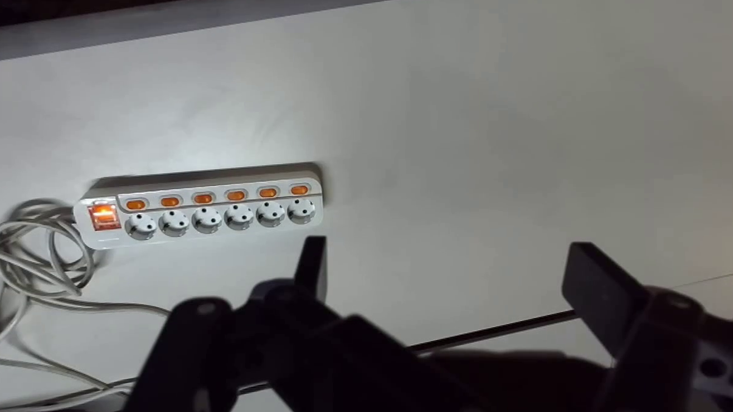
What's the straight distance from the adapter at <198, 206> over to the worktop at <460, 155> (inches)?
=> 14.9in
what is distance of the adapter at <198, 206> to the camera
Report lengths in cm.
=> 59.1cm
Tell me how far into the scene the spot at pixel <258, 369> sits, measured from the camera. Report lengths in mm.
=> 115mm
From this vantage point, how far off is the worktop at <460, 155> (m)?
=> 0.667m
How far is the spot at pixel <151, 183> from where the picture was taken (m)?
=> 0.594m
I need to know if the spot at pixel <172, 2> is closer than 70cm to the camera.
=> Yes
